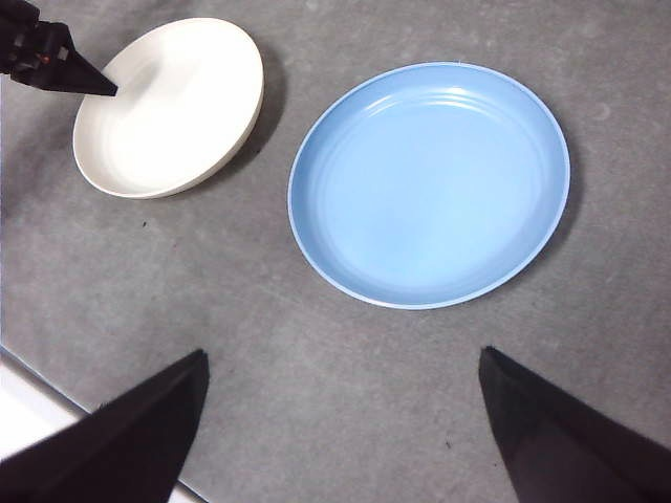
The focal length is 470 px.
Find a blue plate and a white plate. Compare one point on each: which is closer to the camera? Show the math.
Blue plate: pixel (430, 178), depth: about 36.1 cm
White plate: pixel (182, 112), depth: about 45.1 cm
Comparison: 36.1 < 45.1
Answer: blue plate
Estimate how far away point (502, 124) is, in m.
0.35
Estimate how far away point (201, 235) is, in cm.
40.7
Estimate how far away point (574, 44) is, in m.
0.37
